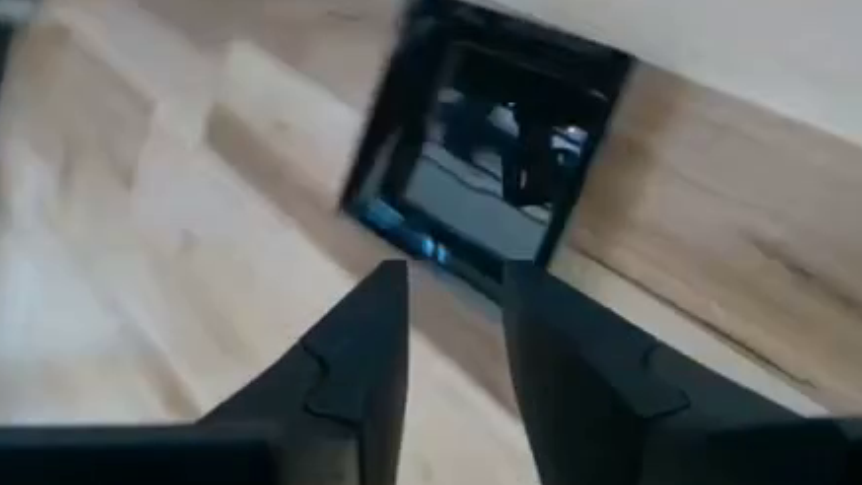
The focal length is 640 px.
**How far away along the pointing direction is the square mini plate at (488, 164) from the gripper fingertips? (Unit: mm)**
Around 55 mm forward.

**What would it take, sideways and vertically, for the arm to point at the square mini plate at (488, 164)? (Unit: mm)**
10 mm to the right and 2 mm up.

